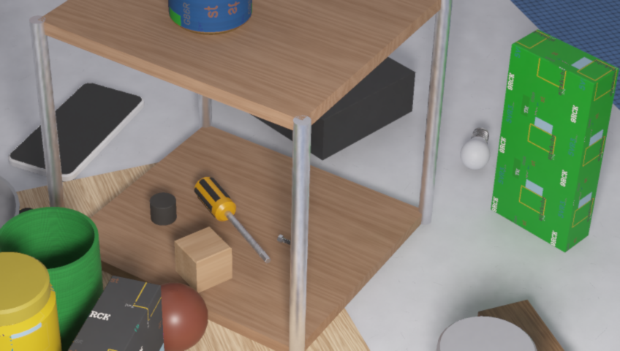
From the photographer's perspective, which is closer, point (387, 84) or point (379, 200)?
point (379, 200)

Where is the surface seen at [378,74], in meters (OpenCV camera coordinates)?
(0.068, -0.101, 1.418)

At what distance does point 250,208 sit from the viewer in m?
1.299

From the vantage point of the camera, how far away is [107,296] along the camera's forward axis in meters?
1.065

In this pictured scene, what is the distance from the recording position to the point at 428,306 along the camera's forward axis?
4.001ft

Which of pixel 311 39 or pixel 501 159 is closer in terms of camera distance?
pixel 311 39

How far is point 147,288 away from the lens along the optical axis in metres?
1.073

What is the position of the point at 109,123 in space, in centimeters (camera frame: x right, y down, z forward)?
(-19.9, -5.1, 141.0)

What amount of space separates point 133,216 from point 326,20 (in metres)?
0.284

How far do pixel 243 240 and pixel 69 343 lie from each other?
0.208 metres

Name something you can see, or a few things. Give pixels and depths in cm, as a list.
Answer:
- screwdriver (224, 209): 126.9 cm
- cylinder (163, 208): 126.4 cm

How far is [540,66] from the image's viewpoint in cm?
120.4

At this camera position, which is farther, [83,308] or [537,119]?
[537,119]

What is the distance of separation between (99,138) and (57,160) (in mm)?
196

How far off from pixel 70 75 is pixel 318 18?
17.59 inches

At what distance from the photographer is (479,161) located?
1.360 meters

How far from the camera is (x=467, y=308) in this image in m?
1.218

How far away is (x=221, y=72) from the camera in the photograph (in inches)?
41.87
